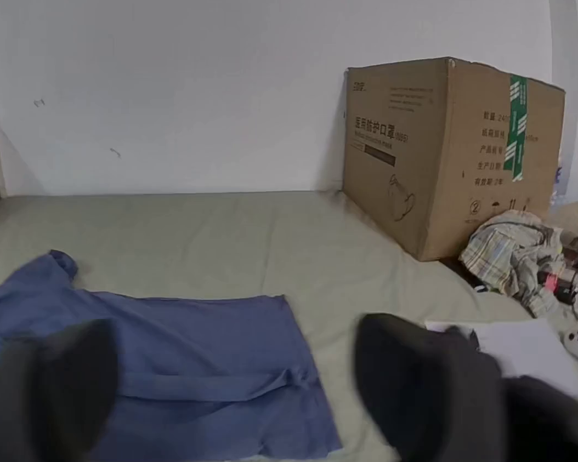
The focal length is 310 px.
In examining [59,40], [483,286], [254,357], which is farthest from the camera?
[59,40]

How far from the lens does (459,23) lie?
1.045 metres

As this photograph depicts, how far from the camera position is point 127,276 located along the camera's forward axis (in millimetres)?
615

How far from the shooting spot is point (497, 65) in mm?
1147

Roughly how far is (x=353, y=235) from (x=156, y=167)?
2.522 feet

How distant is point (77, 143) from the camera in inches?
39.13

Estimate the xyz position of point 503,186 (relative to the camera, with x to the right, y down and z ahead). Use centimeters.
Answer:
(58.7, -9.5, 72.4)

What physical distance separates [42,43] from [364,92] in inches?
49.52

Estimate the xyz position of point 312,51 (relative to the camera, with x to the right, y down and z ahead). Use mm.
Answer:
(108, -658, 1030)

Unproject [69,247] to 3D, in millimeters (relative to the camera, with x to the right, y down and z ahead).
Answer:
(-567, 64, 684)

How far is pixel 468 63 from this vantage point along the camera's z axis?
0.569 metres

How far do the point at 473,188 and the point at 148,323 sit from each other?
0.778m

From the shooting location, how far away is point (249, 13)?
0.924 m

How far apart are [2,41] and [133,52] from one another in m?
0.639

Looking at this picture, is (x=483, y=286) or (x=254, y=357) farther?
(x=483, y=286)

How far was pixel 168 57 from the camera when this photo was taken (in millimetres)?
936

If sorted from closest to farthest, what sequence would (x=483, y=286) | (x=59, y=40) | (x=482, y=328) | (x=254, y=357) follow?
(x=254, y=357), (x=482, y=328), (x=483, y=286), (x=59, y=40)

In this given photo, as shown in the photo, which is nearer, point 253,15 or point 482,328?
point 482,328

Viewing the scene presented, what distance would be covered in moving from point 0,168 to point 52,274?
2.956ft

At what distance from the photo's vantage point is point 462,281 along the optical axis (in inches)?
26.38

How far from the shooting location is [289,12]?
949mm

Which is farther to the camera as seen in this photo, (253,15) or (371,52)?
(371,52)

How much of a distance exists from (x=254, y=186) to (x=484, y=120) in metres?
0.848
